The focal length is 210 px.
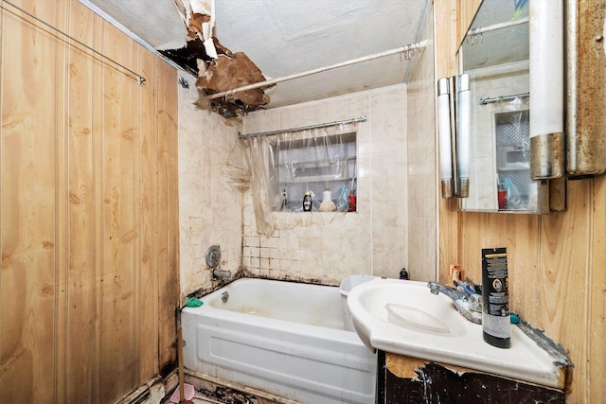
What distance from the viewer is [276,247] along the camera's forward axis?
2.20m

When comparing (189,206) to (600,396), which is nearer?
(600,396)

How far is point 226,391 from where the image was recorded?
1.37m

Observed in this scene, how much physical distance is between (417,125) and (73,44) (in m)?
1.95

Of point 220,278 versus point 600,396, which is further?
point 220,278

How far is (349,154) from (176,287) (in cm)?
185

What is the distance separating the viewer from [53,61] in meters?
0.96

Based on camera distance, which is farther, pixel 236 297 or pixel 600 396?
pixel 236 297

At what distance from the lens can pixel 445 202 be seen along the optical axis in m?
1.02

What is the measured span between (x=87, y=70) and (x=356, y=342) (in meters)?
1.96

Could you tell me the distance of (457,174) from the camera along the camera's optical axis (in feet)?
2.91

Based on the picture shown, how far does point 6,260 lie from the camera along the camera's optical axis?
32.2 inches

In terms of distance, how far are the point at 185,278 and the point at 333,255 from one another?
124 centimetres

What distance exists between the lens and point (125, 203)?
1.23 metres

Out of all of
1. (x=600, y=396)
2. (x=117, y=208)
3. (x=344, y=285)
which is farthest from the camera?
(x=344, y=285)

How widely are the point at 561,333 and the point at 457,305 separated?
261mm

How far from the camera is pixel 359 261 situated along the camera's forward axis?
195 cm

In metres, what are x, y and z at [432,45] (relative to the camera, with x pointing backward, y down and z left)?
(-1.06, -0.77, -0.64)

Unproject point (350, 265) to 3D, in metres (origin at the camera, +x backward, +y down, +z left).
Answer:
(-1.97, 0.58, -0.44)

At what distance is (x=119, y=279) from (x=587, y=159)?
182 cm

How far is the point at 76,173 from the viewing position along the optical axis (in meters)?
1.02

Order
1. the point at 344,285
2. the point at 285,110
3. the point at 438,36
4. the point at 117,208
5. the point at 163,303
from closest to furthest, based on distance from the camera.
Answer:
the point at 438,36, the point at 117,208, the point at 163,303, the point at 344,285, the point at 285,110

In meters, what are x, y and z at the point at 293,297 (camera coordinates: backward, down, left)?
(-2.05, 0.91, 0.10)
